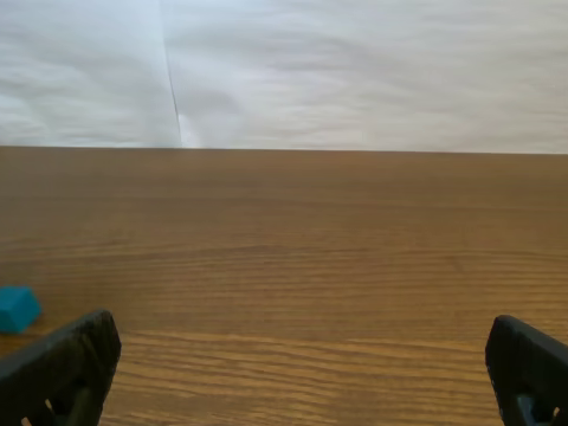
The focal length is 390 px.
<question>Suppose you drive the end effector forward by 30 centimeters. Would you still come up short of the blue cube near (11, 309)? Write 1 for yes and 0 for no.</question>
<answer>0</answer>
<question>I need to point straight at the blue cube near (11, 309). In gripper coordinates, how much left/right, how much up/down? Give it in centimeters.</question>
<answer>Left: 23.7 centimeters, down: 13.9 centimeters</answer>
